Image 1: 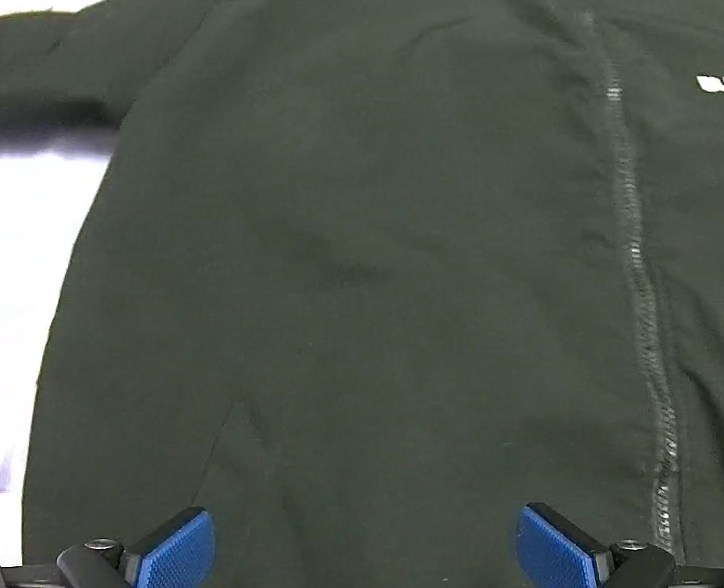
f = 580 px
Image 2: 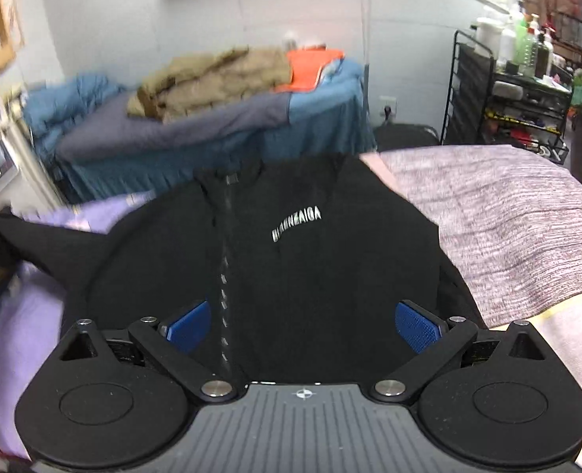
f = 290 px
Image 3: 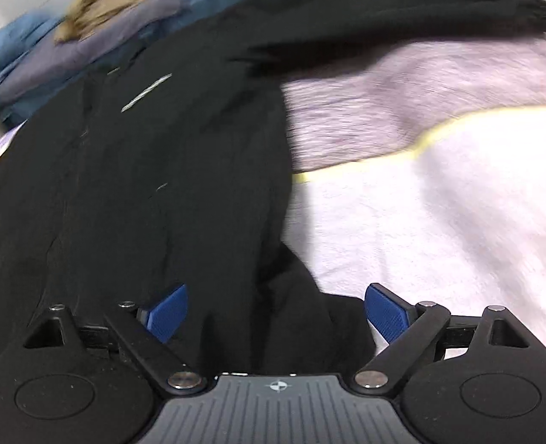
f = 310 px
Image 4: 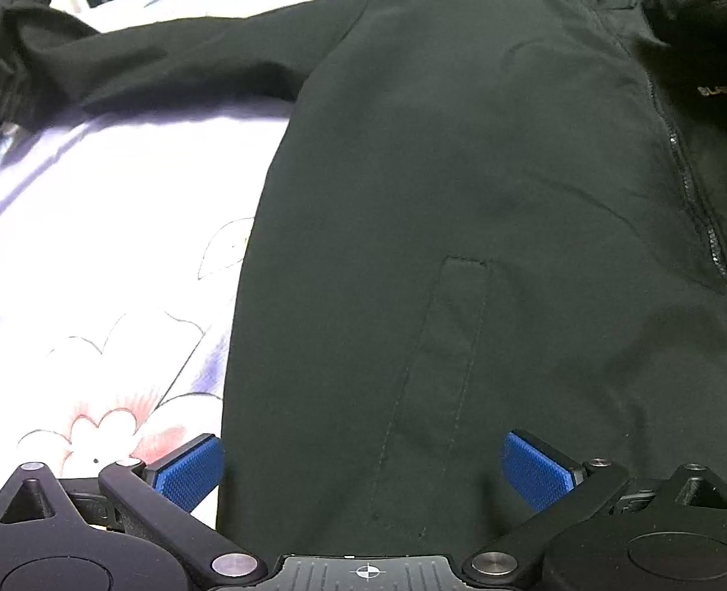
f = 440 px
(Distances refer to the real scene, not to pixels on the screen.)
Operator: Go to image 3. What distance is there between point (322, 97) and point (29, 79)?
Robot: 146 centimeters.
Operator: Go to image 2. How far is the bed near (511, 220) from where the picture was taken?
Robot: 36 centimeters.
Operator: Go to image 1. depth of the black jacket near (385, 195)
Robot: 28 centimeters.
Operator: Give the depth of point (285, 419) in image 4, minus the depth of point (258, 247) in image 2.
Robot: -25 centimeters.
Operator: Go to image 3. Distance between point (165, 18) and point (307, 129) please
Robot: 74 centimeters.
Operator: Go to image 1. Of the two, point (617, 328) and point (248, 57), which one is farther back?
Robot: Point (248, 57).
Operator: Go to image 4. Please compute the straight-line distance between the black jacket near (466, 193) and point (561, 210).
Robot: 5 centimeters.
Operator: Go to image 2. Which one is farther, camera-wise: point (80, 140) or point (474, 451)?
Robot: Point (80, 140).
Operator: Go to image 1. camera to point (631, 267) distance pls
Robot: 26 centimeters.
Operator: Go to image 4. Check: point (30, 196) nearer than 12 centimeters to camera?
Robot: No.
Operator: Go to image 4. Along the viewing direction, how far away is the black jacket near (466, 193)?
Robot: 23 centimeters.
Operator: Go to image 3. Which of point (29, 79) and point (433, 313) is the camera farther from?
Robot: Point (29, 79).
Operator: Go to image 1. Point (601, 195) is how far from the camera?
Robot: 28 centimeters.
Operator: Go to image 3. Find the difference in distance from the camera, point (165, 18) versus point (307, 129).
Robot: 45 centimeters.
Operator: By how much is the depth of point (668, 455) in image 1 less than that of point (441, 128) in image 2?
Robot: 106 centimeters.
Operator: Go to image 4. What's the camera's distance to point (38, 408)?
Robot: 19 centimeters.
